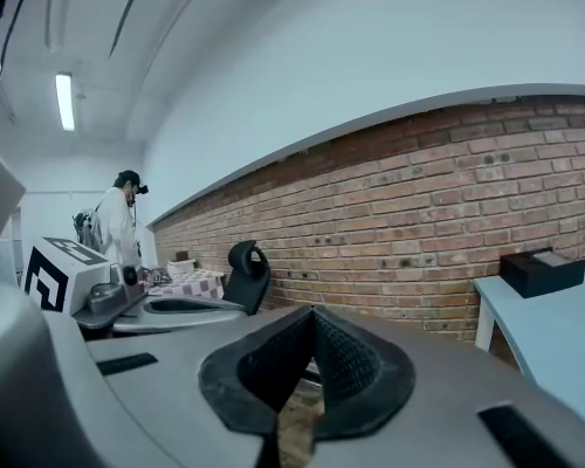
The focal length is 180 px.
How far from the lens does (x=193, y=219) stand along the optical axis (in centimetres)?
175.3

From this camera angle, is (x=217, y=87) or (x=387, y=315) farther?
(x=217, y=87)

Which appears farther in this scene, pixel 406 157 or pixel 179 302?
pixel 406 157

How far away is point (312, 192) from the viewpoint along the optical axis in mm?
854

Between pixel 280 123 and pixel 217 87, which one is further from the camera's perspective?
pixel 217 87

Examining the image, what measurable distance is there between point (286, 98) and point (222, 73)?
2.838 ft

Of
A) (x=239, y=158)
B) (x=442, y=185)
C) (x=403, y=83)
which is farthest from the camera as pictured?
(x=239, y=158)

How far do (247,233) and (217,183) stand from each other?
420 mm

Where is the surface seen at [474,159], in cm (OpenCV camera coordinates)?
(66.1, -26.3, 41.3)

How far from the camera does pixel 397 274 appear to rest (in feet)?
2.152

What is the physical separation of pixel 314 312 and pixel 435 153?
745mm

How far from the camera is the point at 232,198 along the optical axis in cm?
127.2

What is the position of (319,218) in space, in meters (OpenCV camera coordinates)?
(0.134, -0.077, 0.849)

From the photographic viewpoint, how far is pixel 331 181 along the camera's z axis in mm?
786

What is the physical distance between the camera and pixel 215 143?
112.8cm

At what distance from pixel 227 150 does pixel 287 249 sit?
73.9 centimetres

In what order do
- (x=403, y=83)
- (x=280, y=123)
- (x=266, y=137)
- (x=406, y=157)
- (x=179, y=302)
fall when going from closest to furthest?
1. (x=179, y=302)
2. (x=403, y=83)
3. (x=406, y=157)
4. (x=280, y=123)
5. (x=266, y=137)

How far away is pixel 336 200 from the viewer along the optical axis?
0.785 m

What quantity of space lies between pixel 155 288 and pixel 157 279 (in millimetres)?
136

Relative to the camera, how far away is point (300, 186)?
0.897 m

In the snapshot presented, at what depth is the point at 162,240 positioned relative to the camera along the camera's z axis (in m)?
2.709

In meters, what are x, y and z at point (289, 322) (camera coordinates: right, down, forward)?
(-0.002, 0.049, 0.094)

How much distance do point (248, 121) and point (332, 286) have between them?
3.357 ft
